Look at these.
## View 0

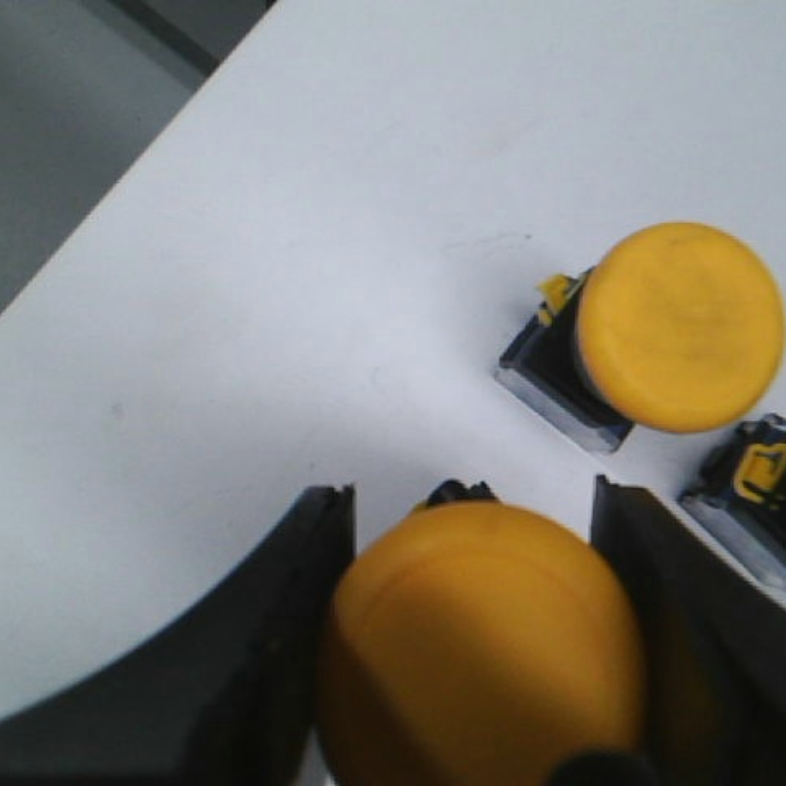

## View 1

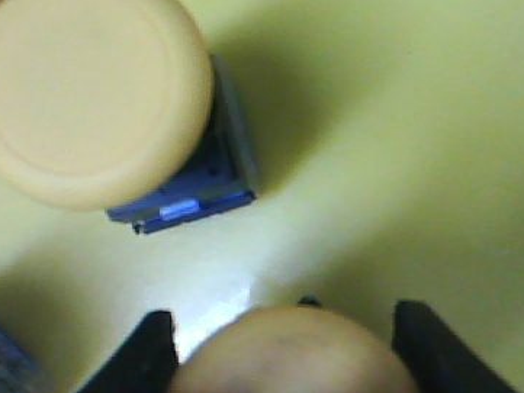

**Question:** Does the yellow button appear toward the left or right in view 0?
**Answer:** right

